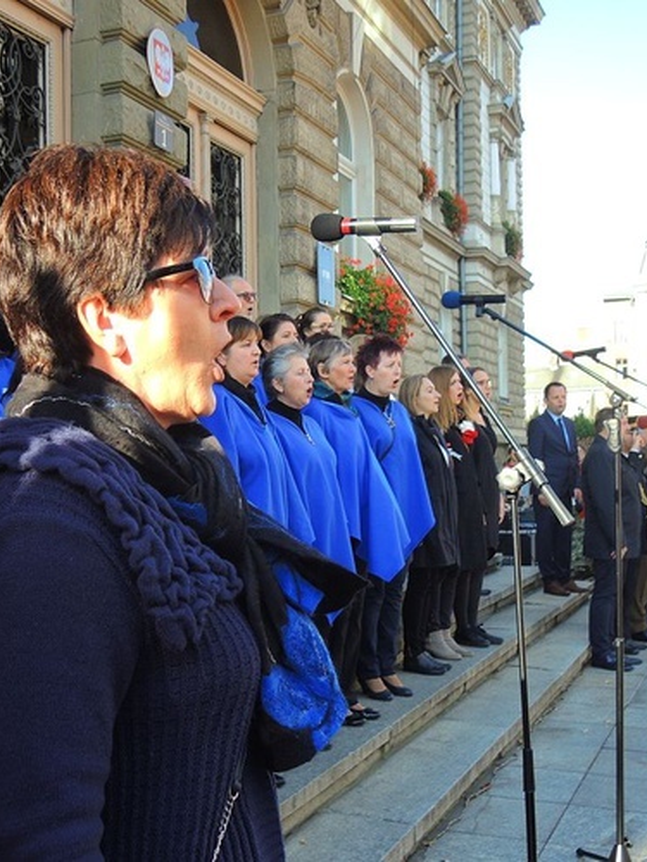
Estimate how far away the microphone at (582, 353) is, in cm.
559.4
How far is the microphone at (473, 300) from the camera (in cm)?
510.5
